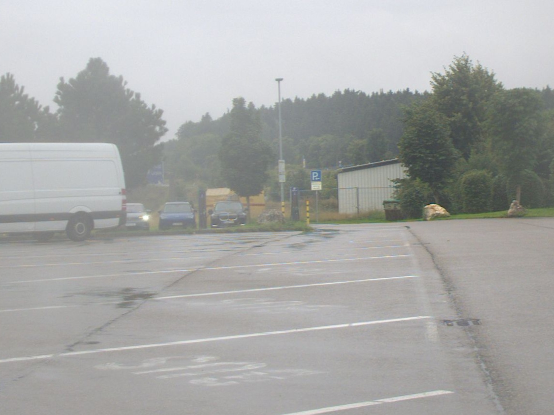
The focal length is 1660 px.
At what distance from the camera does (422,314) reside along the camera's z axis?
15703 millimetres

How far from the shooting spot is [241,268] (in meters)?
22.7

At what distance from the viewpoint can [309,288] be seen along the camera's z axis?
61.8 feet

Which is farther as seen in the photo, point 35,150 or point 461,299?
point 35,150

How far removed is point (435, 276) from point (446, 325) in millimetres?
5130

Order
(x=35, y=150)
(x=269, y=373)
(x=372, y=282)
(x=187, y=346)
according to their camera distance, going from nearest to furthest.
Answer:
(x=269, y=373)
(x=187, y=346)
(x=372, y=282)
(x=35, y=150)

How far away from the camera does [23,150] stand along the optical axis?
42254 mm

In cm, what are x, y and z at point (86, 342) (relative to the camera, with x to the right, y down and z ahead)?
(-156, 110, 1360)

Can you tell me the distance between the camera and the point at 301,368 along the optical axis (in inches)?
465

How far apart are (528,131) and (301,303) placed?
2165 inches

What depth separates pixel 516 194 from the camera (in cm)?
7767

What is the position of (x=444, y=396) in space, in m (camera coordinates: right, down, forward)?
(1.01, 1.13, 10.01)

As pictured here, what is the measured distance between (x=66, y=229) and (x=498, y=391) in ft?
109

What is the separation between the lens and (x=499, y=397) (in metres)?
10.2

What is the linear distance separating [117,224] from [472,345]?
31.5 meters

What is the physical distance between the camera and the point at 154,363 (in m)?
12.3

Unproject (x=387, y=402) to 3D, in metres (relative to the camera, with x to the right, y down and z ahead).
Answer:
(0.66, 1.16, 9.96)

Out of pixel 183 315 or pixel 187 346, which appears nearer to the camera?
pixel 187 346

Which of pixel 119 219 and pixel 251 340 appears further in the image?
pixel 119 219

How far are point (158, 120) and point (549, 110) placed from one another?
2385 centimetres

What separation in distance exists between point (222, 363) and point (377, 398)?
2.22 metres

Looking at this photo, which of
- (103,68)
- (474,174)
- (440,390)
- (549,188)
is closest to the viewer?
(440,390)

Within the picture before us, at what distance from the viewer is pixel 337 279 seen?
20.1 meters
